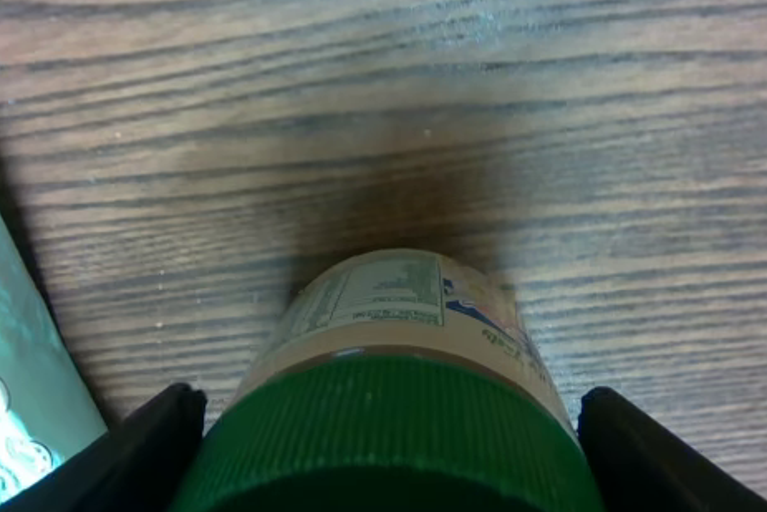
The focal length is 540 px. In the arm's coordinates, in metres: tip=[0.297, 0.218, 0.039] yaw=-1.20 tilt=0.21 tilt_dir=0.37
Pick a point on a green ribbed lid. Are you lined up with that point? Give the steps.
Green ribbed lid: at (393, 446)
Going straight down, the gripper lands at: (404, 310)
Offset right in the image ≈ -0.001 m
Offset up in the image ≈ 0.013 m (as if seen from straight overhead; perspective puts the point's pixel below the landing spot)
Image right, in the arm's axes = (cos(yaw), sin(yaw)) = (cos(-1.20), sin(-1.20)) = (0.362, -0.932)
Image up, in the arm's axes = (-sin(yaw), cos(yaw)) = (0.932, 0.362)
Move = offset right · image right + offset up · image up = -0.001 · (0.362, -0.932) + 0.013 · (0.932, 0.362) = (0.012, 0.006) m
New position = tip + move = (0.297, 0.218) + (0.012, 0.006) = (0.309, 0.224) m
Length of the move = √(0.012² + 0.006²) = 0.013 m
Lined up (within 0.02 m)? 0.013 < 0.02, so yes
